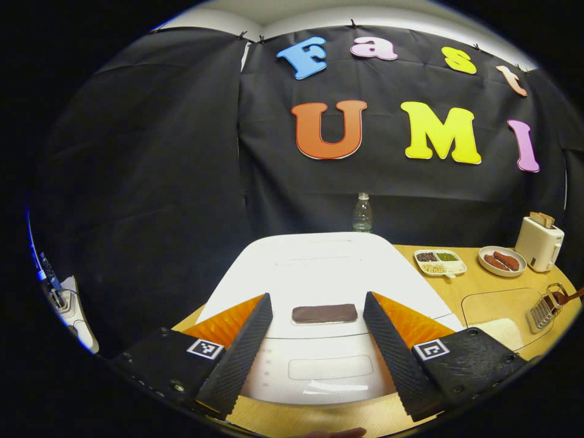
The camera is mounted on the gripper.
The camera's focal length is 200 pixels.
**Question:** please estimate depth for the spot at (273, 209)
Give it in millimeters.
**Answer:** 899 mm from the camera.

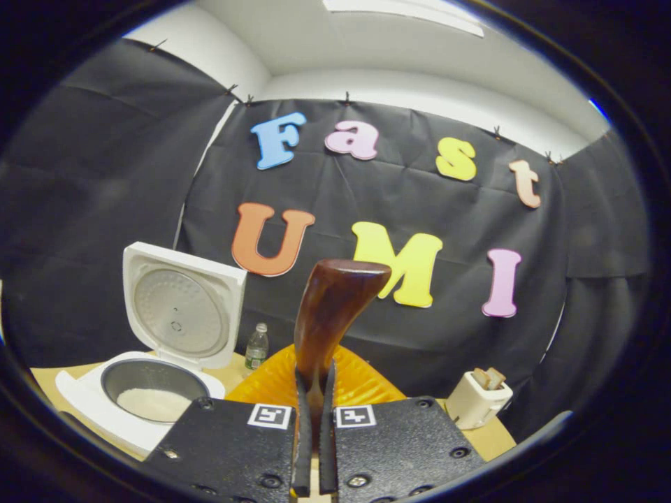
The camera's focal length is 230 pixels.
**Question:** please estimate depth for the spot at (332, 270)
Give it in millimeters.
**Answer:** 81 mm from the camera.

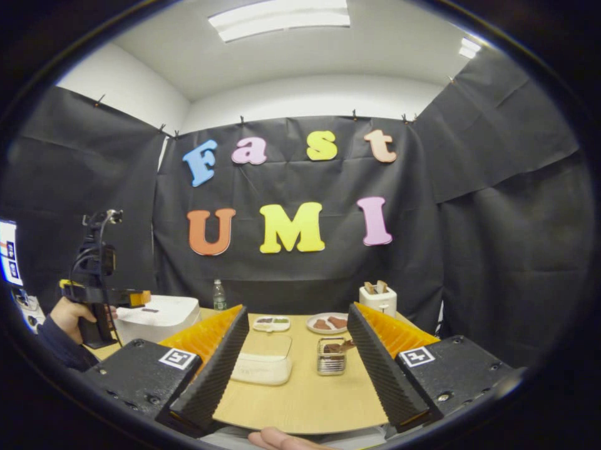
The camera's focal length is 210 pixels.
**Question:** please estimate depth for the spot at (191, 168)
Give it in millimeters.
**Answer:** 1144 mm from the camera.

